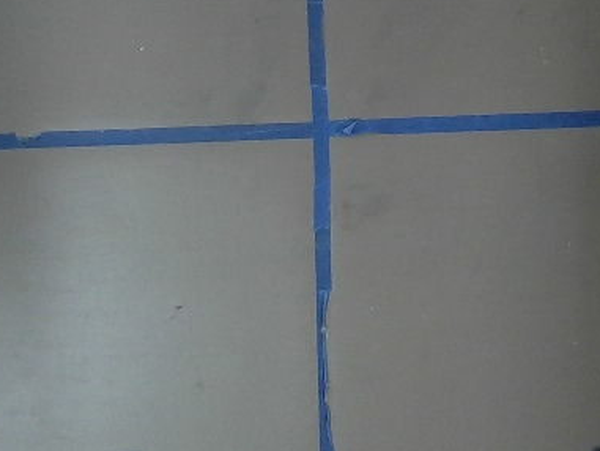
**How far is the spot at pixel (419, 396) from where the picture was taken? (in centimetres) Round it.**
approximately 47 centimetres

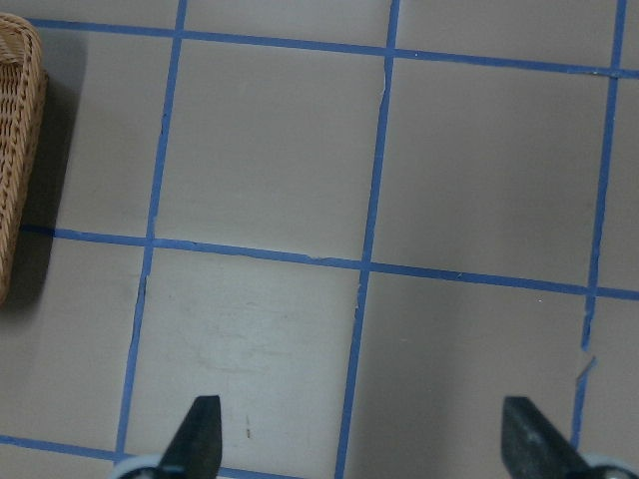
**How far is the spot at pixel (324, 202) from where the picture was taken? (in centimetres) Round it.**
approximately 51 centimetres

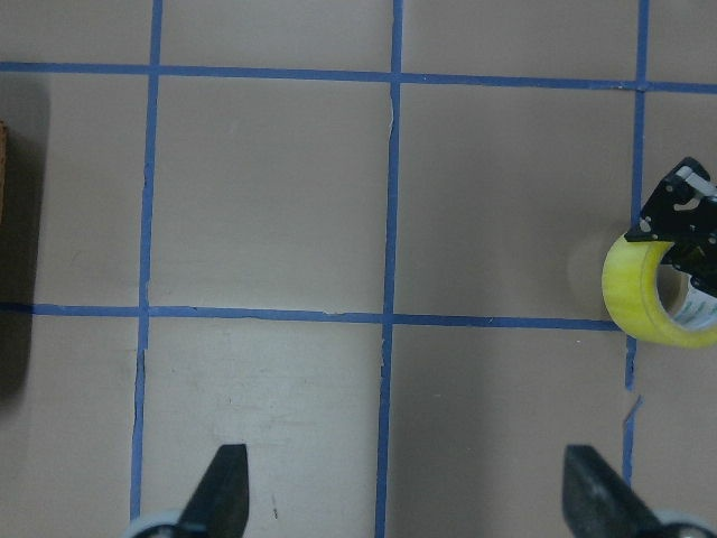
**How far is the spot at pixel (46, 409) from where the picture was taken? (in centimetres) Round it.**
approximately 51 centimetres

